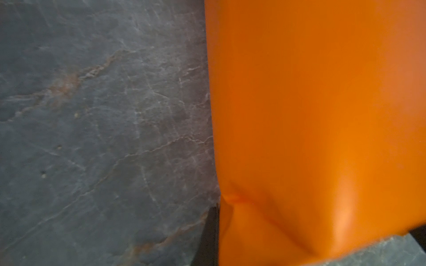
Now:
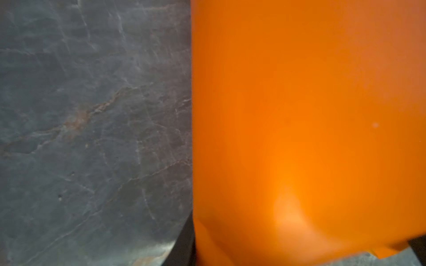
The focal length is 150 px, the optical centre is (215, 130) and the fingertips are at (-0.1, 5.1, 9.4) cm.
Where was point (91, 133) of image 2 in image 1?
[81, 101]
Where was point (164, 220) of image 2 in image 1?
[166, 202]
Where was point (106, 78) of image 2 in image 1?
[100, 38]
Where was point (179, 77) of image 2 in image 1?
[183, 42]
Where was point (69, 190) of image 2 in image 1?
[55, 166]
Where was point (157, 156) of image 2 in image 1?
[158, 130]
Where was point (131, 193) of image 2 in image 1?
[128, 171]
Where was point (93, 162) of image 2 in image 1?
[83, 134]
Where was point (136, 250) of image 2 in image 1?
[134, 235]
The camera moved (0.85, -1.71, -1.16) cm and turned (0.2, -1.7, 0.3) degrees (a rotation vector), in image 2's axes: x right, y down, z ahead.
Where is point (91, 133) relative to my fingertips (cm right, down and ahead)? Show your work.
Same point in image 1: (81, 101)
Lens distortion: small
With the camera's turn undone = (81, 101) rotated by (-0.2, 1.7, -0.3) degrees = (89, 103)
Parallax in y = 103 − 133 = -30 px
Pixels from centre = 103 − 130 = -27 px
Depth = (focal length × move down − pixels from centre × move ahead) ÷ parallax = (150 × (-1.71) − (-27) × (-1.16)) ÷ (-30) = (-256.5 − 31.32) ÷ (-30) = -287.82 ÷ (-30) = 9.6 cm
Right of the camera = (x − centre x) × depth ÷ focal length = (91 − 215) × 9.6 ÷ 150 = -7.9 cm
Down from the camera = (y − centre y) × depth ÷ focal length = (133 − 130) × 9.6 ÷ 150 = 0.2 cm
Offset = (right, down, depth) − fingertips = (-7.9, 0.2, 9.6) − (-0.1, 5.1, 9.4) = (-7.8, -4.9, 0.2) cm
Would the fingertips close on that exact spot? no
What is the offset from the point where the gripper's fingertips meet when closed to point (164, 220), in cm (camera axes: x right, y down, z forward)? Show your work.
Same point in image 1: (166, 202)
Lens distortion: small, but non-square pixels can throw off triangulation
Depth ≈ 10.7 cm
Right of the camera ≈ -3.6 cm
Down from the camera ≈ 6.0 cm
Offset = (right, down, depth) − fingertips = (-3.6, 6.0, 10.7) − (-0.1, 5.1, 9.4) = (-3.5, 0.9, 1.3) cm
Would the fingertips close on that exact spot? maybe
